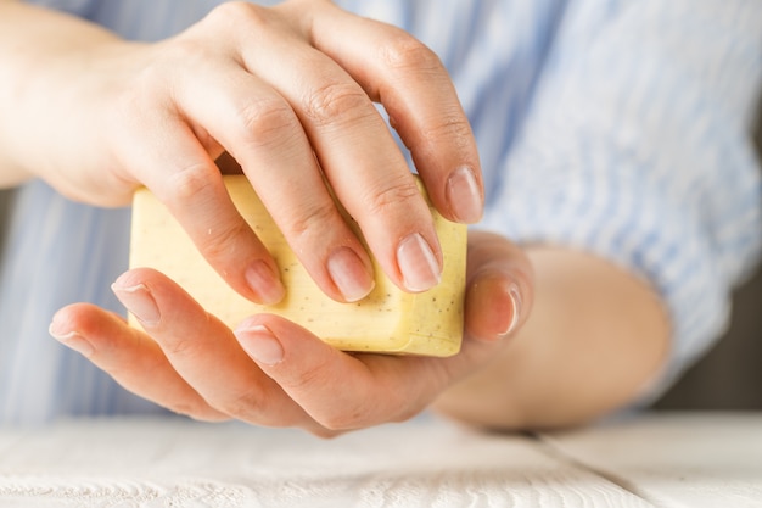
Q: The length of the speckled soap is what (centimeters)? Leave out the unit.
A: 8.3
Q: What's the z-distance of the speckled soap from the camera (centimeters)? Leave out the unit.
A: 32.8
